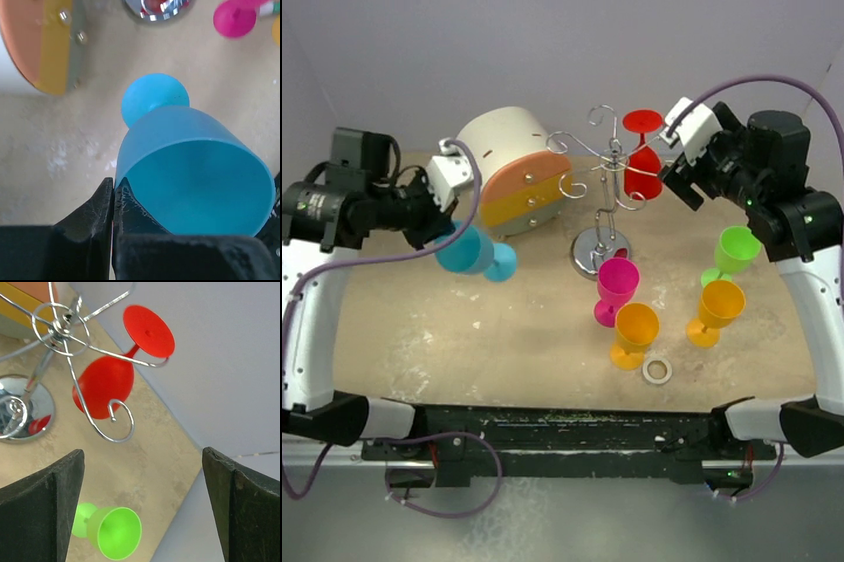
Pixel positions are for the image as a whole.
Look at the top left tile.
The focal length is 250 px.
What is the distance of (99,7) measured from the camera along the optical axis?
0.498 m

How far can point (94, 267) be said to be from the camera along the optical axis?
0.176 feet

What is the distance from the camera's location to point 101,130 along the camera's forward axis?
500 mm

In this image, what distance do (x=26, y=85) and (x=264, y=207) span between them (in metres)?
0.313

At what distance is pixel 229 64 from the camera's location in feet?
1.535

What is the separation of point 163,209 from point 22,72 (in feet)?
0.800

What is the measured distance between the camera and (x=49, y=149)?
0.514 meters

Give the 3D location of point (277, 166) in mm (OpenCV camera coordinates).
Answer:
(248, 48, 459)

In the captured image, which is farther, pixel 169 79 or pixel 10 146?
pixel 10 146

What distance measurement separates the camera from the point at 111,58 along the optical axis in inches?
19.54

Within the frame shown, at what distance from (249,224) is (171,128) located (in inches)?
2.82

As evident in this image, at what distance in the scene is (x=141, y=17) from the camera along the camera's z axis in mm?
475

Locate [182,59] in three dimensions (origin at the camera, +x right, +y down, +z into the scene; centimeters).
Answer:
(8.1, -15.2, 47.9)

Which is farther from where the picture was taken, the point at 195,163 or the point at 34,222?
the point at 34,222

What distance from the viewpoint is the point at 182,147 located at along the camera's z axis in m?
0.198

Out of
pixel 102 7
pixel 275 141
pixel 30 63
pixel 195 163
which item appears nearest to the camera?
pixel 195 163

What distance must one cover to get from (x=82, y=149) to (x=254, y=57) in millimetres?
368
